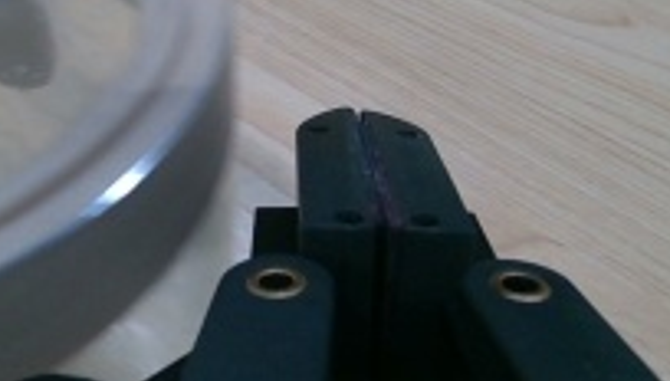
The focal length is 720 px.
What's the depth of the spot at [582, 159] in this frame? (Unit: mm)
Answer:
about 188 millimetres
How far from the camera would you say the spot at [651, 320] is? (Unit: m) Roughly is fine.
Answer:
about 0.16 metres
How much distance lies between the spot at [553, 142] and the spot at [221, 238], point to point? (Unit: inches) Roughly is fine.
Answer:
about 4 inches
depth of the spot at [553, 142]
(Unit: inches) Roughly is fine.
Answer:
about 8 inches
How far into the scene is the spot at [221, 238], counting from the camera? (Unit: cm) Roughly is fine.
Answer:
about 16 centimetres
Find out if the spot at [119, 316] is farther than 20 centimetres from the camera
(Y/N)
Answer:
N
